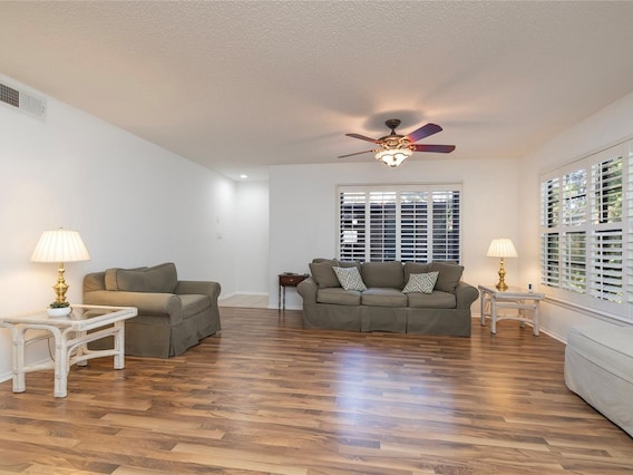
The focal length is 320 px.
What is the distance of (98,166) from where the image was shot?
393 centimetres

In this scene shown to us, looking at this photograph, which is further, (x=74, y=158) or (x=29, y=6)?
(x=74, y=158)

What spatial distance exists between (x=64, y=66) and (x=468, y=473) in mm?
4060

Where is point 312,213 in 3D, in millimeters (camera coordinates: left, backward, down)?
(57, -5934, -440)

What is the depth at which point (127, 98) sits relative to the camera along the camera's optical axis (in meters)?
3.30

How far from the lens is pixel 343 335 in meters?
4.33

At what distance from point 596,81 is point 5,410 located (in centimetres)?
540

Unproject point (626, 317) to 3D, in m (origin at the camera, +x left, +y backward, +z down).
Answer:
(-3.01, -2.99, 0.77)

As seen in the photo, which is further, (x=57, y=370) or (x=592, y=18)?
(x=57, y=370)

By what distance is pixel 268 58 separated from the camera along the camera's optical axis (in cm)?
249

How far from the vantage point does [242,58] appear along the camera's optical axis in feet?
8.22

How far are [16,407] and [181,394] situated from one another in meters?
1.14

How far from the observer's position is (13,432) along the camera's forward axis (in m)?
2.16

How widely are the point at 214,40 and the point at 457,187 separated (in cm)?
449

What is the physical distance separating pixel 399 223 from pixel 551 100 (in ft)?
9.46

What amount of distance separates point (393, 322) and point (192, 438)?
3016 millimetres

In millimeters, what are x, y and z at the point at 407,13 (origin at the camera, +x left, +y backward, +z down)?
(-565, -1964, -1379)

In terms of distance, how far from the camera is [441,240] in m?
5.47

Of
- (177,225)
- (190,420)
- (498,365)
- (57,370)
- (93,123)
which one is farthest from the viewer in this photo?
(177,225)

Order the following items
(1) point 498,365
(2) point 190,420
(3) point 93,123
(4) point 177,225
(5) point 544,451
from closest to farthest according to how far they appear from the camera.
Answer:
1. (5) point 544,451
2. (2) point 190,420
3. (1) point 498,365
4. (3) point 93,123
5. (4) point 177,225

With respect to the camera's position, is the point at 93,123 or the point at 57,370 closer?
the point at 57,370

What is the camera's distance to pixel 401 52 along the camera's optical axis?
236 cm

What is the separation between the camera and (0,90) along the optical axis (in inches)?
114
